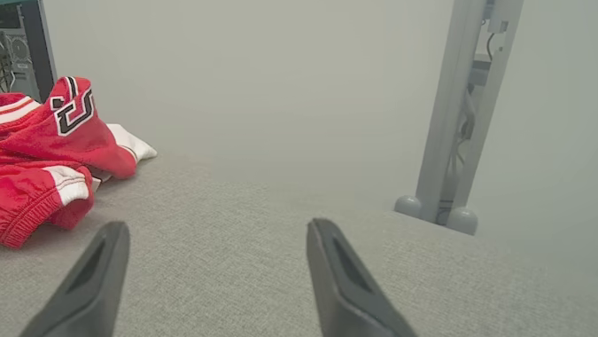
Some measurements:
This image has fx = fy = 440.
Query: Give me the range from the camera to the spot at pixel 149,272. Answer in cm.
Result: About 28.9 centimeters
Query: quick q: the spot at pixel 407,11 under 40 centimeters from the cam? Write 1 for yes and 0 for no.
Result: 0
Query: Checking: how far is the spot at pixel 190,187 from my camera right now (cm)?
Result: About 42.5 centimeters
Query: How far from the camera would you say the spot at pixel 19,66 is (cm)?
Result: About 175.6 centimeters
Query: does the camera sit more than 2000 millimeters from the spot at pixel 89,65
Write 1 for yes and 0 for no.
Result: 0
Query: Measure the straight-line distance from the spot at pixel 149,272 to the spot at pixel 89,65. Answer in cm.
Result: About 91.2 centimeters
